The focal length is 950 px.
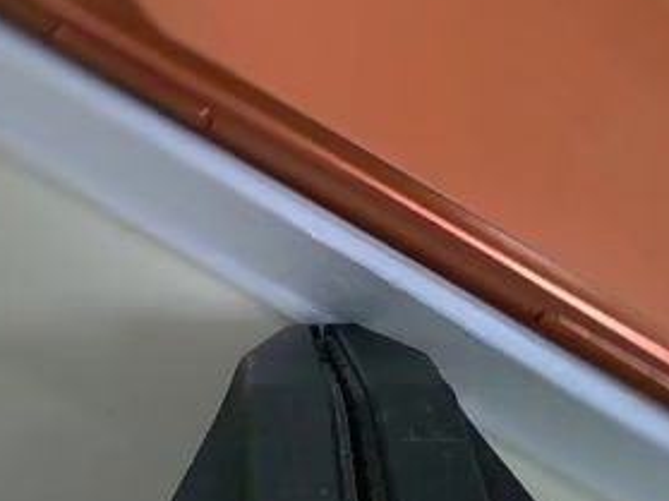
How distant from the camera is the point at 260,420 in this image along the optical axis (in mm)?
72

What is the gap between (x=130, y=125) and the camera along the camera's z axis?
3.26 inches

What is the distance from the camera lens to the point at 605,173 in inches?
3.66

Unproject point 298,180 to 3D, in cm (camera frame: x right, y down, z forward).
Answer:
(-0.3, -0.6, 8.4)

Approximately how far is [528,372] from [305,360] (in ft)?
0.071

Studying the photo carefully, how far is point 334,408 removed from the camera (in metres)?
0.075

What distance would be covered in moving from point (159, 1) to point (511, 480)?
1.95 inches

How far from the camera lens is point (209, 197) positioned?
0.087m

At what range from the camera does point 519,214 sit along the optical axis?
88mm

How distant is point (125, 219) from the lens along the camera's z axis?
3.79 inches

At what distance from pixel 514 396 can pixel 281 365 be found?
0.026 meters

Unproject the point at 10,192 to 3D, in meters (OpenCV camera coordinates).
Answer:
(-0.034, -0.006, 0.096)

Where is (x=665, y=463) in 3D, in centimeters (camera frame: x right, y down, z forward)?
(3.2, 2.1, 9.4)

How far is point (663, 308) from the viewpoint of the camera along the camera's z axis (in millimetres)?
90

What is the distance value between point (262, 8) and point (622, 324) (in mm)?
43

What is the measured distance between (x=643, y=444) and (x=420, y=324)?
0.079ft

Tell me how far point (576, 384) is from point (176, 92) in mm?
45

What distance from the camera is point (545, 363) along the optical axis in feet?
0.291
